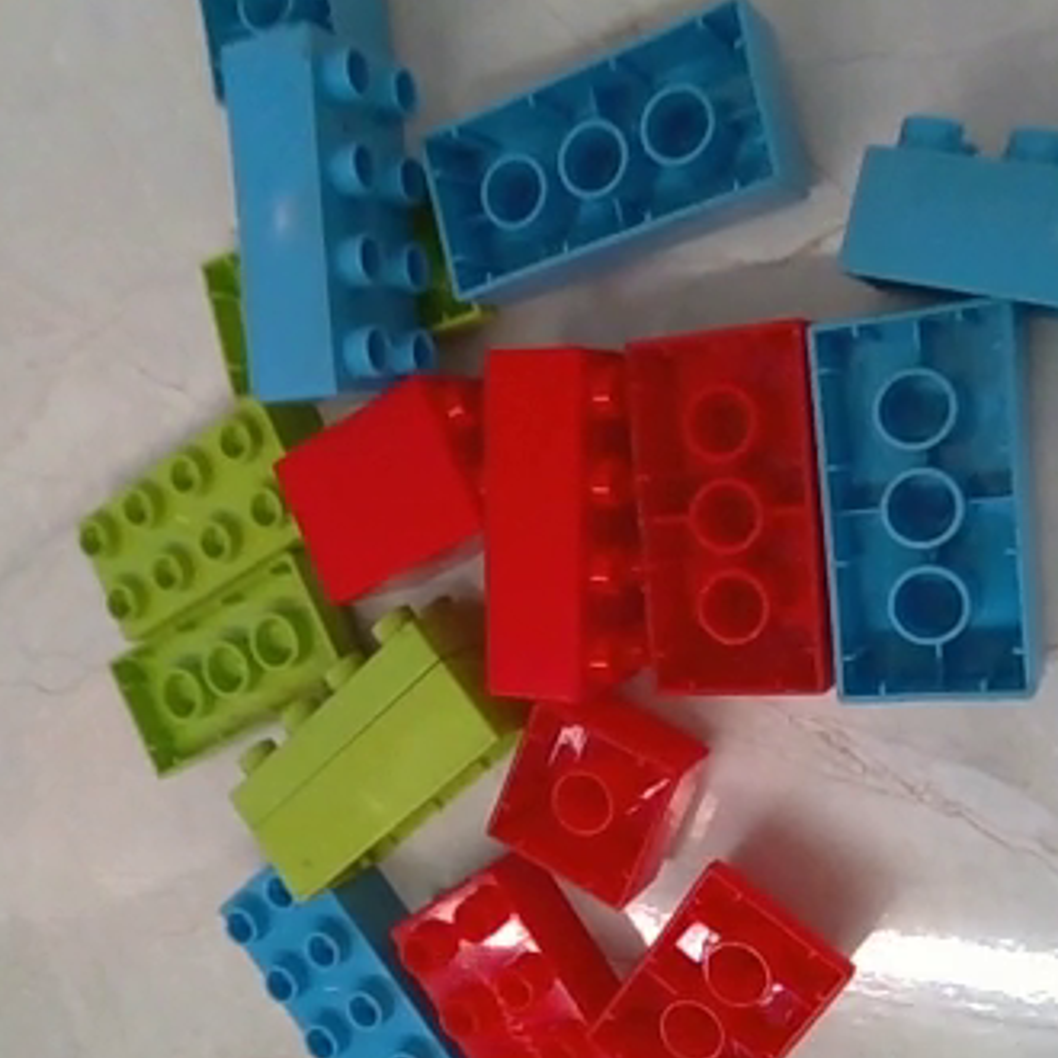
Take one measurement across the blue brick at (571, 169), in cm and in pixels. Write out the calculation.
True span ≈ 6.5 cm
Endpoints: (440, 218), (783, 91)
Apparent span = √((783 - 440)² + (218 - 91)²) = 366 px
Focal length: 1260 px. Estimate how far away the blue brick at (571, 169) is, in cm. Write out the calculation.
Depth = focal length × true span / apparent span = 1260 × 6.5 / 366 = 22.4 cm
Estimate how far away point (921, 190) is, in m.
0.188
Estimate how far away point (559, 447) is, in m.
0.223
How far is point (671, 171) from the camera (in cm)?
21.9
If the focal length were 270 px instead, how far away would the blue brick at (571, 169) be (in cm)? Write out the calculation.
Depth = focal length × true span / apparent span = 270 × 6.5 / 366 = 4.8 cm
